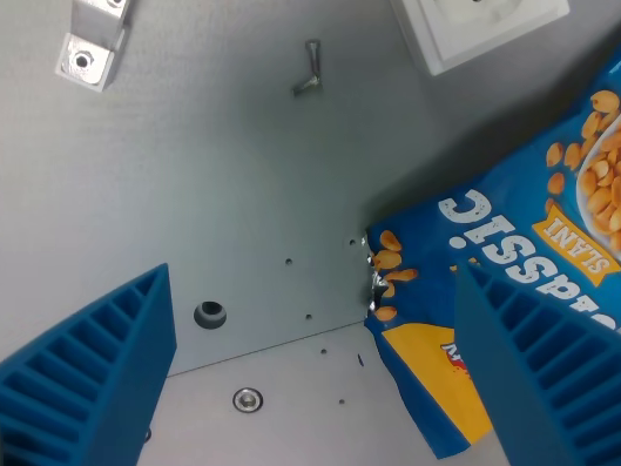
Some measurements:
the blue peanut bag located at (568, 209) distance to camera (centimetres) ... 33.7
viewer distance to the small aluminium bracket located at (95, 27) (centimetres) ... 31.9
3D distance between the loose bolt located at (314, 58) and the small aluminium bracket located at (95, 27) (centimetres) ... 10.0
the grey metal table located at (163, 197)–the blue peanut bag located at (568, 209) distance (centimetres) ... 19.9
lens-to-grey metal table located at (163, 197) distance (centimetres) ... 36.7
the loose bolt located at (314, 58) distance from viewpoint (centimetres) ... 34.0
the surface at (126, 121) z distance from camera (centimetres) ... 35.1
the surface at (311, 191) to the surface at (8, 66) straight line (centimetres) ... 15.7
